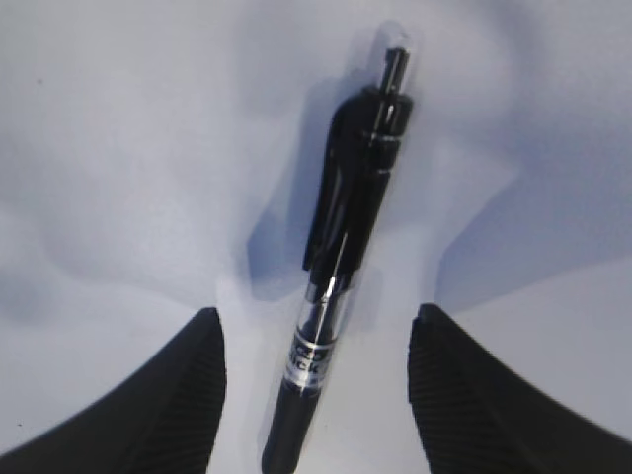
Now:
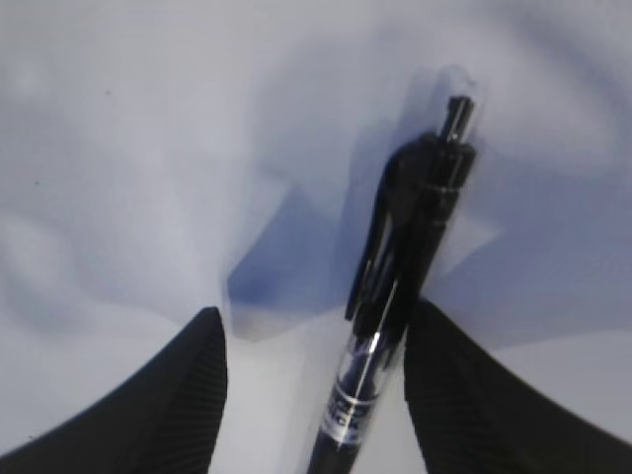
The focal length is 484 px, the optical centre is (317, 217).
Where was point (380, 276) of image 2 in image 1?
[332, 226]
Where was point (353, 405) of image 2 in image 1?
[312, 350]
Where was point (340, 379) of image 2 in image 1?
[300, 328]
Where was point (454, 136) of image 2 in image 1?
[392, 87]
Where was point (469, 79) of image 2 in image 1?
[404, 32]
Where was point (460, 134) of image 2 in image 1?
[398, 85]
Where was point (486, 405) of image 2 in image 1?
on the gripper
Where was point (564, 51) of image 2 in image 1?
out of view
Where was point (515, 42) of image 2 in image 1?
out of view
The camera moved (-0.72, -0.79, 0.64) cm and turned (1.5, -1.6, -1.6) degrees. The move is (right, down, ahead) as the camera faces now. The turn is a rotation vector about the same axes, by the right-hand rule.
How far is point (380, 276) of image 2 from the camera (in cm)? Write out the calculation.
Match in image 1: (332, 226)
Lens distortion: small
Without the rotation = (332, 226) rotated by (-1.5, 1.6, 1.6) degrees = (345, 239)
Disparity in y = 239 − 276 = -37 px
Pixels from centre = 239 − 217 = 22 px
Depth = (focal length × move down − pixels from centre × move ahead) / disparity = (484 × (-0.79) − 22 × 0.64) / (-37) = (-382.36 − 14.08) / (-37) = -396.44 / (-37) = 10.7 cm
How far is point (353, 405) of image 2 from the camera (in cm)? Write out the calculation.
Match in image 1: (312, 350)
Lens distortion: small
Without the rotation = (312, 350) rotated by (-1.5, 1.6, 1.6) degrees = (322, 364)
Disparity in y = 364 − 405 = -41 px
Pixels from centre = 364 − 217 = 147 px
Depth = (focal length × move down − pixels from centre × move ahead) / disparity = (484 × (-0.79) − 147 × 0.64) / (-41) = (-382.36 − 94.08) / (-41) = -476.44 / (-41) = 11.6 cm
